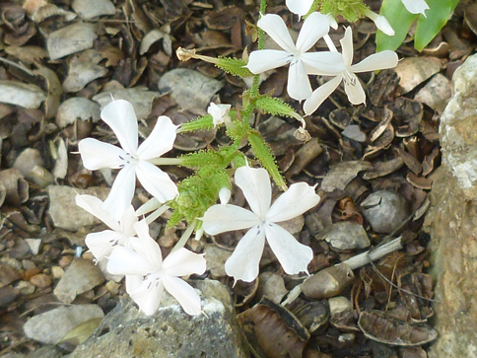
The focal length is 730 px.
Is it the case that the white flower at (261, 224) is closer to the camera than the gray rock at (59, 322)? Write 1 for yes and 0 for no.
1
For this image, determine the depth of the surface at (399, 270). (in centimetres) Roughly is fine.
About 22 centimetres.
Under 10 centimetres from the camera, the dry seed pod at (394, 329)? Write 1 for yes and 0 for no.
0
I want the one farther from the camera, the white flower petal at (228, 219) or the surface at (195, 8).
The surface at (195, 8).
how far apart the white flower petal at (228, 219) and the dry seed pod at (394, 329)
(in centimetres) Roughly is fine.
About 7 centimetres.
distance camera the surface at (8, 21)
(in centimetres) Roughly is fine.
About 25 centimetres.
